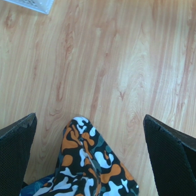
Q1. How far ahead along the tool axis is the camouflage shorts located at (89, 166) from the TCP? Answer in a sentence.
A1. Along the tool axis, the camouflage shorts located at (89, 166) sits beyond the tool tip by 2.6 cm.

